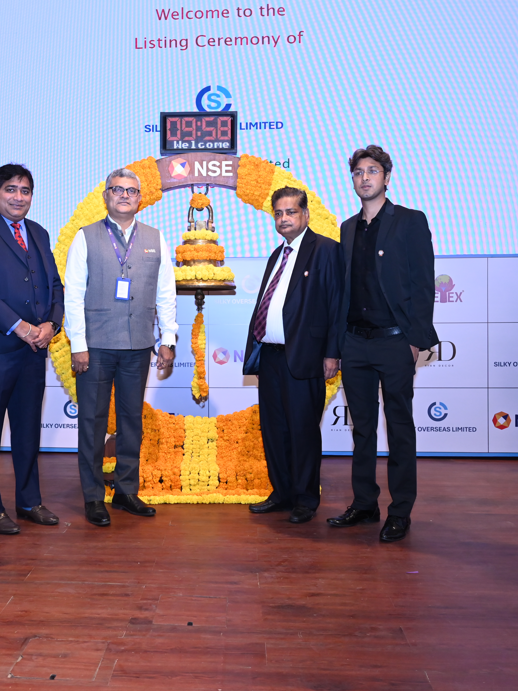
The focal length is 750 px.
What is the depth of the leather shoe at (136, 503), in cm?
388.4
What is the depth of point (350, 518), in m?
3.60
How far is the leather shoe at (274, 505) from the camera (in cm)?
388.9
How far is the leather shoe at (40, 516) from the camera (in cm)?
367.6
